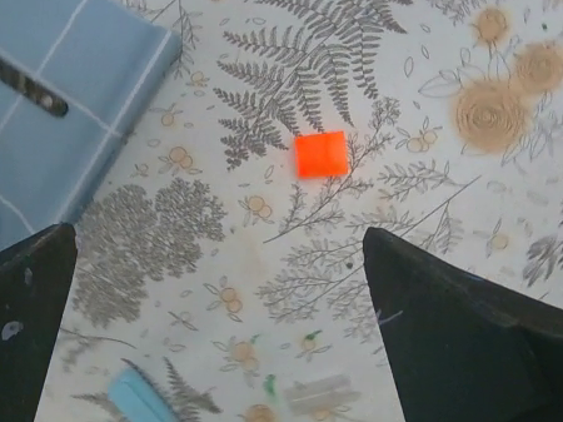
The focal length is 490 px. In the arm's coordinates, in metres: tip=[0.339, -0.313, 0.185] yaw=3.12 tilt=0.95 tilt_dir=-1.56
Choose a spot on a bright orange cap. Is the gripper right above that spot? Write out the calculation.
Bright orange cap: at (320, 152)
Where the gripper would land: (233, 226)
Error right in the image ≈ 0.053 m
Error up in the image ≈ 0.045 m
Image right, in the arm's axes = (cos(yaw), sin(yaw)) = (cos(3.12), sin(3.12)) = (-1.000, 0.022)
Image up, in the arm's axes = (-sin(yaw), cos(yaw)) = (-0.022, -1.000)
Move = error right * image right + error up * image up = 0.053 * (-1.000, 0.022) + 0.045 * (-0.022, -1.000) = (-0.054, -0.044) m
New position = tip + move = (0.339, -0.313) + (-0.054, -0.044) = (0.285, -0.357) m
Length of the move = sqrt((-0.054)^2 + (-0.044)^2) = 0.070 m
Lined up (within 0.02 m)? 0.070 >= 0.02, so no
